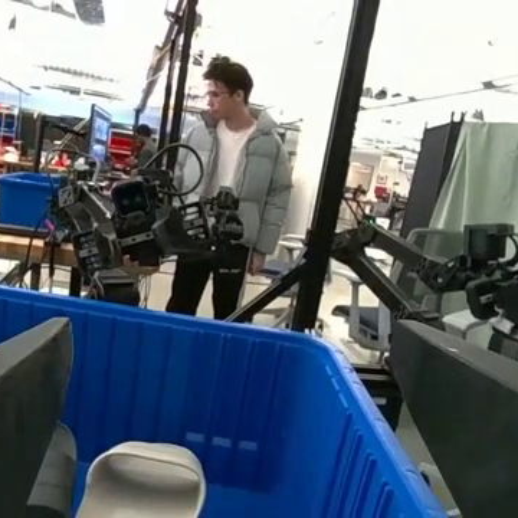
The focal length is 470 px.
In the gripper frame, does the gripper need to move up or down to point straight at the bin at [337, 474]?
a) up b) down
b
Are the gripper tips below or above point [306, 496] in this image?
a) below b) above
b
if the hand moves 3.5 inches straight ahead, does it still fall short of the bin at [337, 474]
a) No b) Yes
b
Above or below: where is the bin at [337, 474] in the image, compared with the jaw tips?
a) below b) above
a
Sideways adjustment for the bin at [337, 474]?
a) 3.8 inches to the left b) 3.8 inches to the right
b
